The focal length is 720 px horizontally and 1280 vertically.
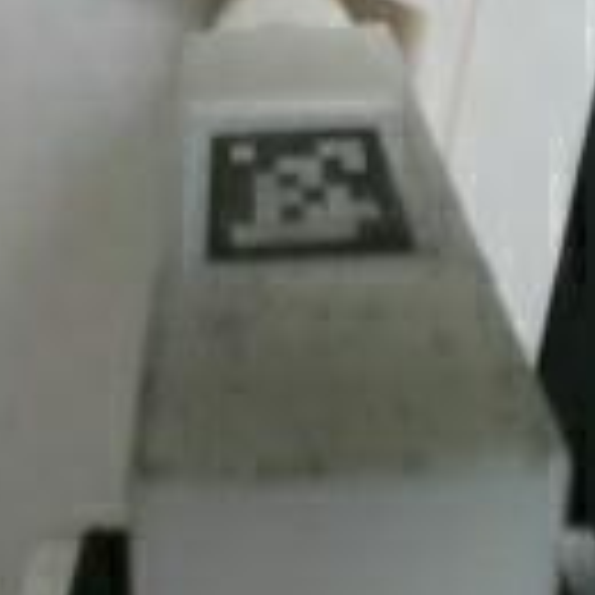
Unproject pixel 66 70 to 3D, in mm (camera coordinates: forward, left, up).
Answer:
(145, 47, 26)

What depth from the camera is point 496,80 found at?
118 mm

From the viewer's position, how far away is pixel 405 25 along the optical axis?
118 millimetres

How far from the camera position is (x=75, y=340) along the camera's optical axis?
156mm

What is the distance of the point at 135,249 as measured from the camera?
0.499 ft

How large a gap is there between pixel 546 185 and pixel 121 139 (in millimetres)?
82

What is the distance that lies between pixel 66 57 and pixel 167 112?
0.021m

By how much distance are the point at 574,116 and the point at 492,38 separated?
15mm

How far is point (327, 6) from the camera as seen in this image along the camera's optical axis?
0.395ft

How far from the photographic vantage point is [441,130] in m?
0.120

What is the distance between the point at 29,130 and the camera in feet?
0.483

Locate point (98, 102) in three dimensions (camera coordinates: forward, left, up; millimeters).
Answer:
(146, 41, 22)

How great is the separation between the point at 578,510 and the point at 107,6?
11.8 cm

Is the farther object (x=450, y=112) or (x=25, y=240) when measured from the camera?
(x=25, y=240)

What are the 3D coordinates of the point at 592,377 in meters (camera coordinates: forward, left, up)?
(0.159, -0.063, -0.009)

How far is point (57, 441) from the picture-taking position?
0.161m

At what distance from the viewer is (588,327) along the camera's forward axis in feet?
0.513
